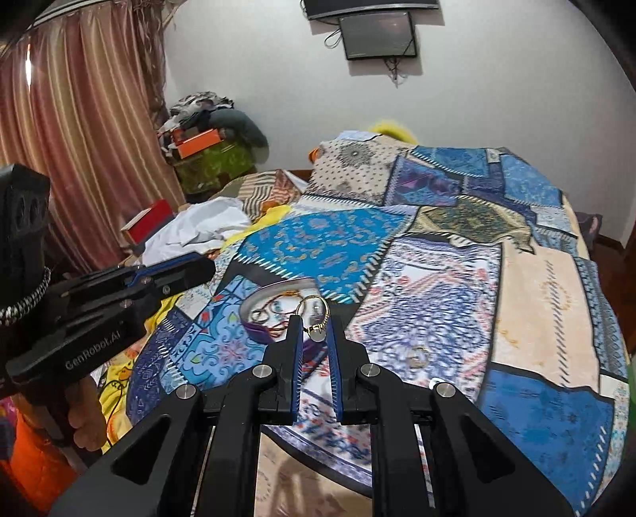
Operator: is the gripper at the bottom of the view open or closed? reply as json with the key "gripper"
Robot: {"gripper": "open"}
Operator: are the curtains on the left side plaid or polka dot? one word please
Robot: striped
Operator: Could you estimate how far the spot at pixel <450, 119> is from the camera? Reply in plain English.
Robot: Around 104.8 cm.
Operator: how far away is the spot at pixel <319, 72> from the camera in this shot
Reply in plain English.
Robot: Roughly 116.8 cm from the viewpoint.
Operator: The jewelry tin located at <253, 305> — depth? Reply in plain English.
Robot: 28.9 cm, roughly.
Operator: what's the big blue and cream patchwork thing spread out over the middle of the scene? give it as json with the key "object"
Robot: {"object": "bedspread"}
